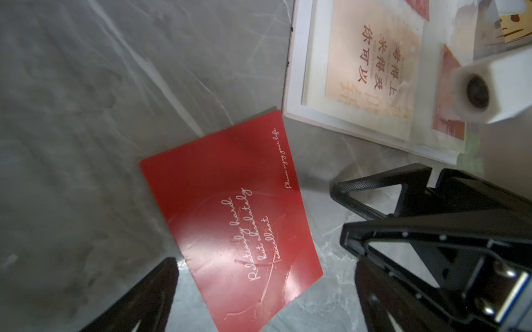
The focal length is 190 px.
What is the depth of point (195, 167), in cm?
11.1
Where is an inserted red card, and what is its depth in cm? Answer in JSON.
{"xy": [222, 182], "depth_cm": 12.0}
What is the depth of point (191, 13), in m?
0.104
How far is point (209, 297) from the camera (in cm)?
12.1
